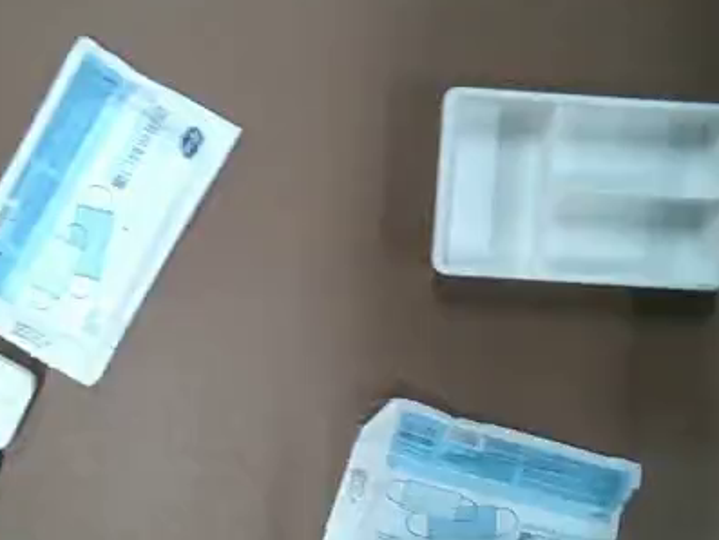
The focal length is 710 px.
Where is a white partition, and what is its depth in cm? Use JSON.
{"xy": [591, 191], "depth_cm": 57.8}
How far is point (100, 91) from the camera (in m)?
0.565
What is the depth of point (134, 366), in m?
0.589
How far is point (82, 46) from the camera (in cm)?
56.4
